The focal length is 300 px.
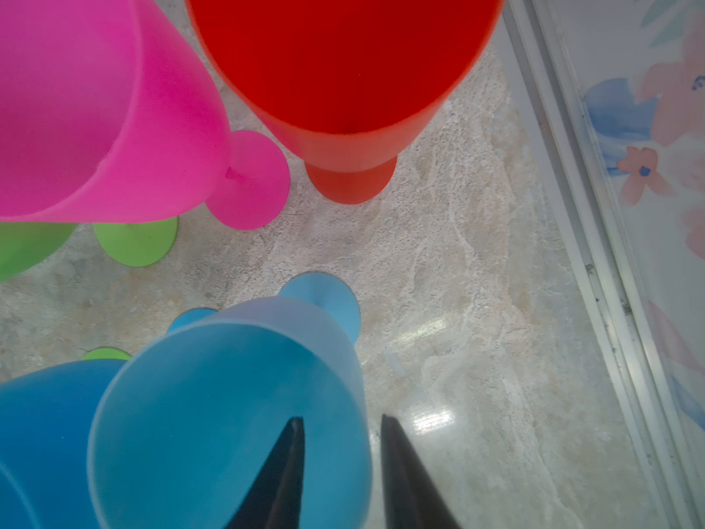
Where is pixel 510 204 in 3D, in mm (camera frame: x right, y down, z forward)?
(124, -44, 239)

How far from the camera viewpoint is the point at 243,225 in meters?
0.24

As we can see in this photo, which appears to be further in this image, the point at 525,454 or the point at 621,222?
the point at 621,222

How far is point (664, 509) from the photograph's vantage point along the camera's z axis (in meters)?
0.27

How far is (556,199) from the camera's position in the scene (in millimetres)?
243

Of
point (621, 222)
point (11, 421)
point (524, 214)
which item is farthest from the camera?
point (621, 222)

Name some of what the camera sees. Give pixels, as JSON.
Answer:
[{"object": "light blue wine glass", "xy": [225, 412]}]

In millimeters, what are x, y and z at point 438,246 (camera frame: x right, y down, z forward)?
(69, -13, 242)

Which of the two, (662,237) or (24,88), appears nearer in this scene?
(24,88)

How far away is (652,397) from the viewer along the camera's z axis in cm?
29.2

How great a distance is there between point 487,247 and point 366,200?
0.10 m

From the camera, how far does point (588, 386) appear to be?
248mm

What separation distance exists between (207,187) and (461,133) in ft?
0.64

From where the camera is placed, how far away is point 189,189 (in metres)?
0.12

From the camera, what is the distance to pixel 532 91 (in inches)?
9.57

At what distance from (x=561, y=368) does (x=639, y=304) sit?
11.1cm

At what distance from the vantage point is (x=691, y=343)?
0.26m

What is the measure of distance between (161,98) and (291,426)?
0.316 ft
